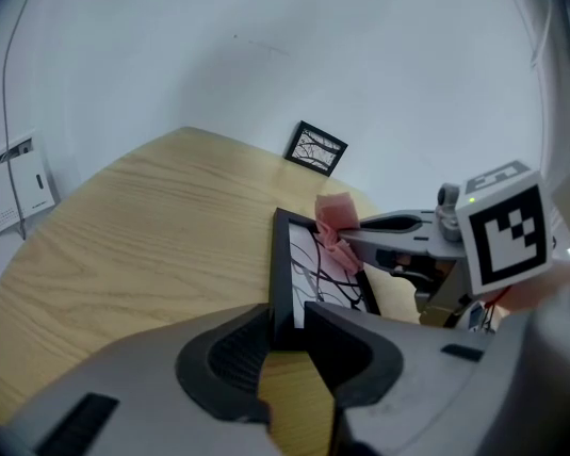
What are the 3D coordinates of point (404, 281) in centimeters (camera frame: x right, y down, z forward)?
(19.7, 9.0, 22.5)

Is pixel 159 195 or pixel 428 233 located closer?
pixel 428 233

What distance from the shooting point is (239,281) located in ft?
0.404

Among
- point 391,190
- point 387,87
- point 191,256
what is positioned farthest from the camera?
point 391,190

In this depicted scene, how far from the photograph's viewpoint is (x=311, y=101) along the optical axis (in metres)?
0.329

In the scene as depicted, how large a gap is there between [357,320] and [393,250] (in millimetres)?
77

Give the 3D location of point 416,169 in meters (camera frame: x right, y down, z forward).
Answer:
(0.474, -0.206, 0.467)

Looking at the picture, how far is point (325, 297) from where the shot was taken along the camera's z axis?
5.25 inches

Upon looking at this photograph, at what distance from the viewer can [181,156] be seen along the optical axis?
22.2 cm

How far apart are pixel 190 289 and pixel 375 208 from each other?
499mm

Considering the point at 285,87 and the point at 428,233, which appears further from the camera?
the point at 285,87

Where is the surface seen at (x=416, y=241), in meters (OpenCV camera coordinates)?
(0.107, 0.012, 0.110)

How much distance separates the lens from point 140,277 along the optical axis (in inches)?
3.49

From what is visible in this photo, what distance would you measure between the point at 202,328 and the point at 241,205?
15.2 cm

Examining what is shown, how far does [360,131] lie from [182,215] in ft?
1.544

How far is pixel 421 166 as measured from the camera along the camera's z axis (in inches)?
18.05

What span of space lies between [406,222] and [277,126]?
14.32 inches

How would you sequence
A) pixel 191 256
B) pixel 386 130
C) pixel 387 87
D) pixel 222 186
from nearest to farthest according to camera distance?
pixel 191 256, pixel 222 186, pixel 387 87, pixel 386 130

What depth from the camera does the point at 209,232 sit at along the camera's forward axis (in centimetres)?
14.5

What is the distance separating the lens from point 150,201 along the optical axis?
0.137m

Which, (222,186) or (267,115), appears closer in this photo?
(222,186)

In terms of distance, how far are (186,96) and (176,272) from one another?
0.425 metres

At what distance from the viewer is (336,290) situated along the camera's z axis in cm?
14.5
